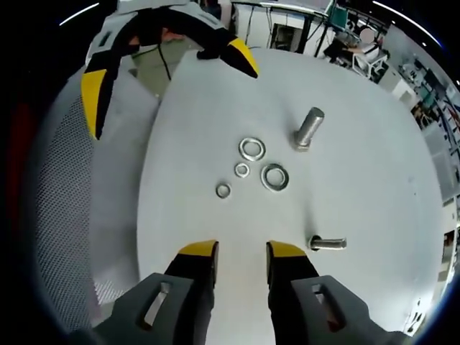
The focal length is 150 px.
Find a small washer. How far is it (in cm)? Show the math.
Pixel: (248, 140)
Edges: (238, 149), (265, 149)
Size in the image = 265 - 238 = 27 px
Physical size ≈ 3.5 cm
Distance from the camera = focal length * physical size / size in the image = 150 * 3.5 / 27 = 19.4 cm
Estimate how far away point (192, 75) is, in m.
0.27
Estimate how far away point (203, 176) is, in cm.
18.2
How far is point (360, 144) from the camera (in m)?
0.21
